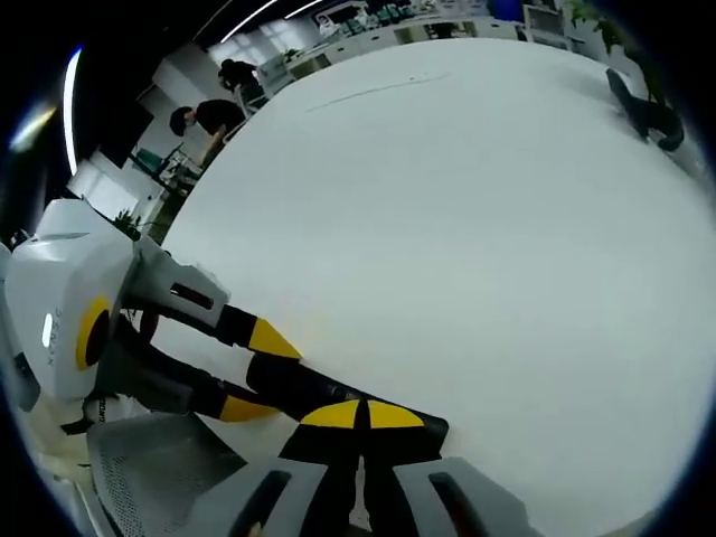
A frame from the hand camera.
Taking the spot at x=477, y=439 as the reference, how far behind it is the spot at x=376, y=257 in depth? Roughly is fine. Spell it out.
Eight centimetres
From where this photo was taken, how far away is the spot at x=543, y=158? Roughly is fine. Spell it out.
Fifteen centimetres
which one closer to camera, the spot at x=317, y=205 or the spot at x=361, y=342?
The spot at x=361, y=342
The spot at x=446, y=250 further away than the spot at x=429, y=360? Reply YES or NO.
YES
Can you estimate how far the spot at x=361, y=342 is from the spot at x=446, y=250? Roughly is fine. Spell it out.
Nine centimetres
